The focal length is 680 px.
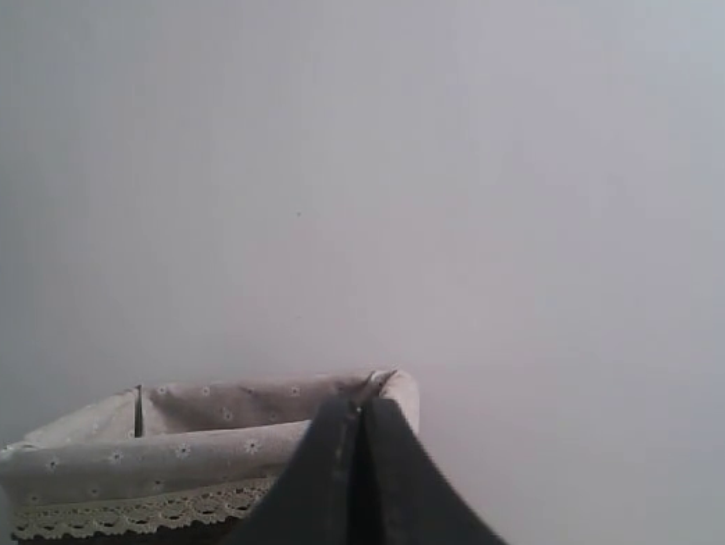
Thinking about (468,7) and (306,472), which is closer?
(306,472)

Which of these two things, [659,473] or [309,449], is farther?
[659,473]

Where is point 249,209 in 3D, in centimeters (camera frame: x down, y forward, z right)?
(-5.9, 64.0, -10.6)

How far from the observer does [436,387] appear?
2.148ft

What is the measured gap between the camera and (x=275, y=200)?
63.9 centimetres

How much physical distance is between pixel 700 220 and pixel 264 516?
0.65 meters

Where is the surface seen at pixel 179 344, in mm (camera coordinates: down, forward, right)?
(68, 656, -175)

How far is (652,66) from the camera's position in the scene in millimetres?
621

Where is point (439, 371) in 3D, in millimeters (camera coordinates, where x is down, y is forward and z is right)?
(94, 653, 73)

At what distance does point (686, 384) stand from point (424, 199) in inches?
11.81

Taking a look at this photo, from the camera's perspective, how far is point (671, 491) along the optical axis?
664mm

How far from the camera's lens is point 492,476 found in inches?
26.13

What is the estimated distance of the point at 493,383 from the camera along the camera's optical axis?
0.65 metres

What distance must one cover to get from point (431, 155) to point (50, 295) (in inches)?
15.08

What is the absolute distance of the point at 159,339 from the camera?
655mm

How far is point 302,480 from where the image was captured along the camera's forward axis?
0.09m

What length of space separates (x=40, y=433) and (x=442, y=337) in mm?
350

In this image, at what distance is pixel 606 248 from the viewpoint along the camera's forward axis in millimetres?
639

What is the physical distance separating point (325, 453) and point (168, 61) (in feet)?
1.96

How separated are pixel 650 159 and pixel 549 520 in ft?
1.16
